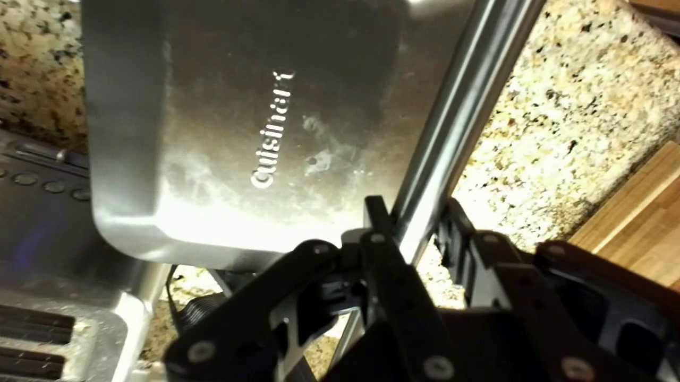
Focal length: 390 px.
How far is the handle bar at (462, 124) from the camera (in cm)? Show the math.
Real size: about 1.9 cm
Opposite edges: (432, 109), (480, 133)
Size in the image = sqrt((480 - 432)^2 + (133 - 109)^2) = 54 px
Depth = focal length * real size / size in the image = 390 * 1.9 / 54 = 13.7 cm
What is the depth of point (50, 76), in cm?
39.7
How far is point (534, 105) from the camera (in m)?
0.498
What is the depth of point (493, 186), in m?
0.560
